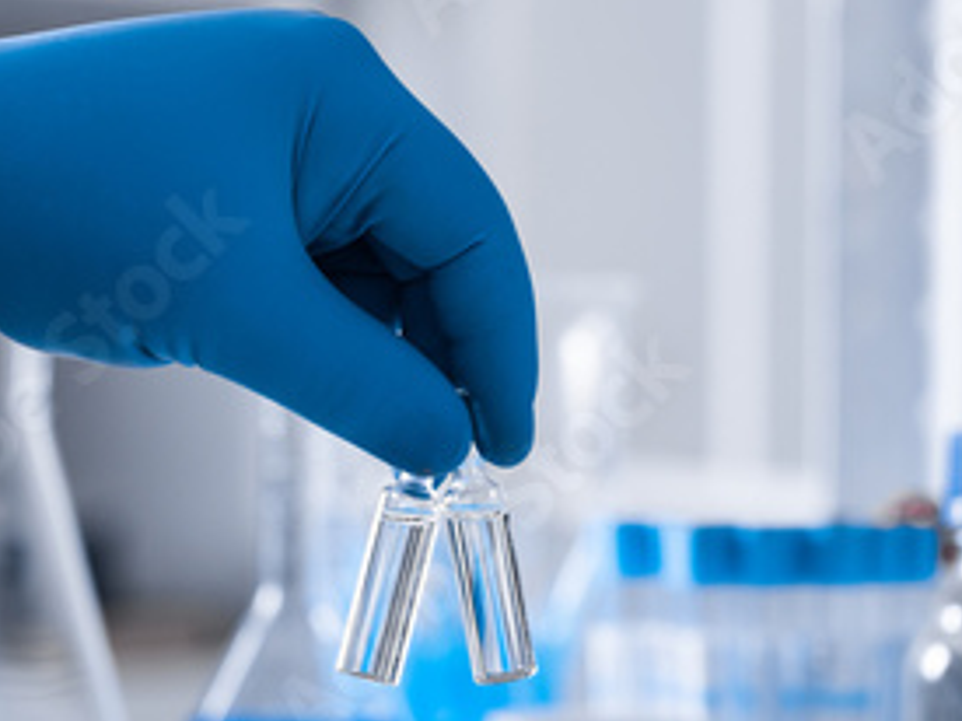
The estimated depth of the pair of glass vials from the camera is 66.2cm.
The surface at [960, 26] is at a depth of 90.0cm.
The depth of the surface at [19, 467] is 83.6cm.
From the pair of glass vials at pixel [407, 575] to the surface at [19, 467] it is 20.1cm.
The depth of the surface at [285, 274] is 66.8cm.
